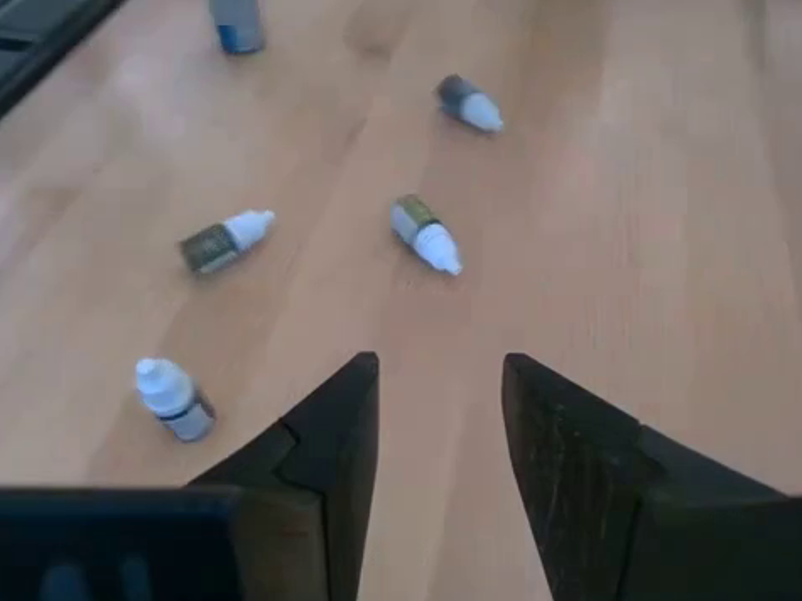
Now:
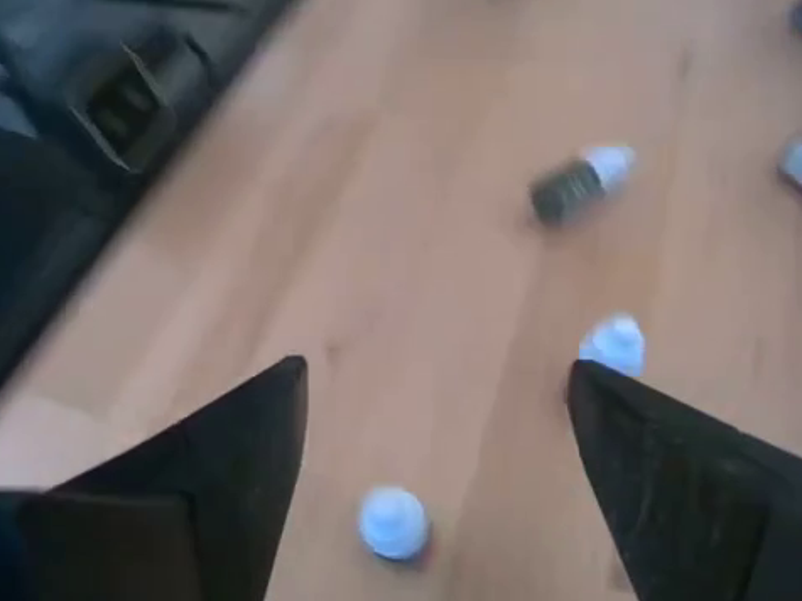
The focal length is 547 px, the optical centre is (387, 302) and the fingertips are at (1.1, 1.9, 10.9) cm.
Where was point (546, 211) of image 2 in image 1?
[192, 266]
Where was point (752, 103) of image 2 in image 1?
[391, 168]
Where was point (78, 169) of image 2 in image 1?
out of view
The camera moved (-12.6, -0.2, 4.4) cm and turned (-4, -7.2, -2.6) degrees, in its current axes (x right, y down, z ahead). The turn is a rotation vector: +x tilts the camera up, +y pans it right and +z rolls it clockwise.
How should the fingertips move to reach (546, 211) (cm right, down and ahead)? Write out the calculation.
In image 1: (192, 266)
Lens distortion: small
Corrected for the turn = (192, 266) rotated by (4, 7.2, 2.6) degrees = (268, 222)
Parallax in x = 268 - 546 = -278 px
Pixels from centre = 268 - 387 = -119 px
Depth = (focal length * move right - pixels from centre * move ahead) / parallax = (547 * (-12.6) - (-119) * 4.4) / (-278) = (-6892.2 - (-523.6)) / (-278) = -6368.6 / (-278) = 22.9 cm
Right of the camera = (x - centre x) * depth / focal length = (546 - 387) * 22.9 / 547 = 6.7 cm
Down from the camera = (y - centre y) * depth / focal length = (211 - 302) * 22.9 / 547 = -3.8 cm
Offset = (right, down, depth) - fingertips = (6.7, -3.8, 22.9) - (1.1, 1.9, 10.9) = (5.6, -5.7, 12.0) cm
Between the fingers? no
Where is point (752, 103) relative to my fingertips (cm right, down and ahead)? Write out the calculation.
In image 1: (391, 168)
Lens distortion: small
Corrected for the turn = (391, 168) rotated by (4, 7.2, 2.6) degrees = (468, 127)
Parallax in x = 468 - 752 = -284 px
Pixels from centre = 468 - 387 = 81 px
Depth = (focal length * move right - pixels from centre * move ahead) / parallax = (547 * (-12.6) - 81 * 4.4) / (-284) = (-6892.2 - 356.4) / (-284) = -7248.6 / (-284) = 25.5 cm
Right of the camera: about 17.3 cm
Down from the camera: about -9.4 cm
Offset = (right, down, depth) - fingertips = (17.3, -9.4, 25.5) - (1.1, 1.9, 10.9) = (16.2, -11.3, 14.6) cm
Between the fingers? no
